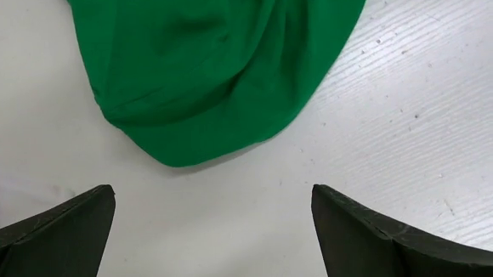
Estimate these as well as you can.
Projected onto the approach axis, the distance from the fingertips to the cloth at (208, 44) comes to 127 mm.
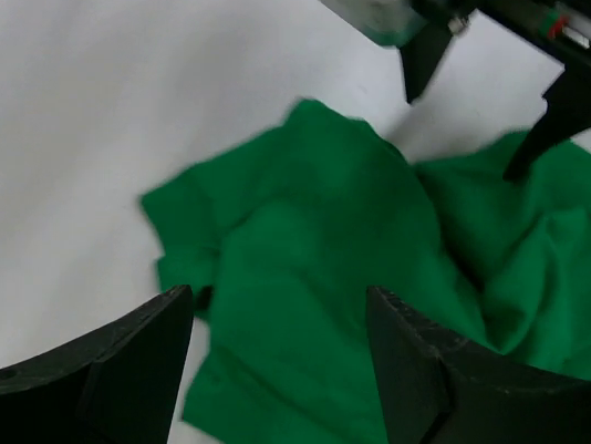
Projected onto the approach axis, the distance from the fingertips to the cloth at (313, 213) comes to 118 mm.
